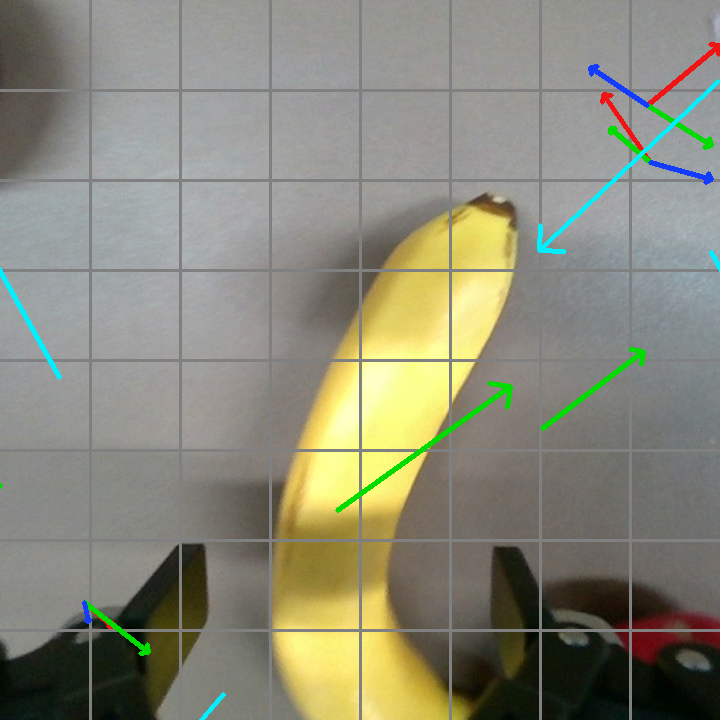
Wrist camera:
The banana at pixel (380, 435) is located 4.5 cm from the end effector's fingertips.
